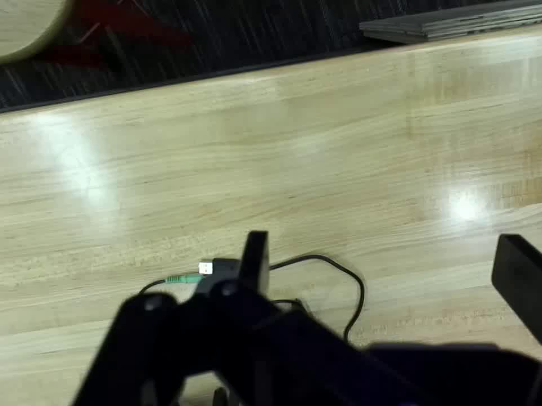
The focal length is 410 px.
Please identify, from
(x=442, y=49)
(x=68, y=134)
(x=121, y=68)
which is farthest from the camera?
(x=121, y=68)

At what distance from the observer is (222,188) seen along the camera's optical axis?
38.0 cm

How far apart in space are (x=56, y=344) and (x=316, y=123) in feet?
1.134

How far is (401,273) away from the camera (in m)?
0.397

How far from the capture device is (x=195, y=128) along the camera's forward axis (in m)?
0.365

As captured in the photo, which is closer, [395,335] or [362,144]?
[362,144]

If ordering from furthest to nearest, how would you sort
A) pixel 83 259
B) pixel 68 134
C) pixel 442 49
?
pixel 83 259 > pixel 68 134 > pixel 442 49

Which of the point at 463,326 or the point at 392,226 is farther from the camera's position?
the point at 463,326

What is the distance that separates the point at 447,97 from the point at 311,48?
866mm

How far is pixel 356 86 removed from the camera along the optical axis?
345mm

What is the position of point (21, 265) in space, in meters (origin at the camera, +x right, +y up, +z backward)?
(-0.236, -0.060, -0.416)

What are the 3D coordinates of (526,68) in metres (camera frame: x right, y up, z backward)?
(0.214, 0.113, -0.331)

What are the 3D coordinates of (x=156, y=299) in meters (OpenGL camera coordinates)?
(-0.029, -0.025, -0.108)

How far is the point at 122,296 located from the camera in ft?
1.382

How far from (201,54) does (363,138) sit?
91.8cm

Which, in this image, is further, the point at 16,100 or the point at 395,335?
the point at 16,100

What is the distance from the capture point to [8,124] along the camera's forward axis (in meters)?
0.374

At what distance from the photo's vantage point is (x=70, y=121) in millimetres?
370

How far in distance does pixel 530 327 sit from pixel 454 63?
26.8cm

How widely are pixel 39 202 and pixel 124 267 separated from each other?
94 mm

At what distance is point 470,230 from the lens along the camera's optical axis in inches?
14.95

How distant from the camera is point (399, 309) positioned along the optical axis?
16.14 inches

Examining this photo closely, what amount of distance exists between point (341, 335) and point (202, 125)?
0.250 metres
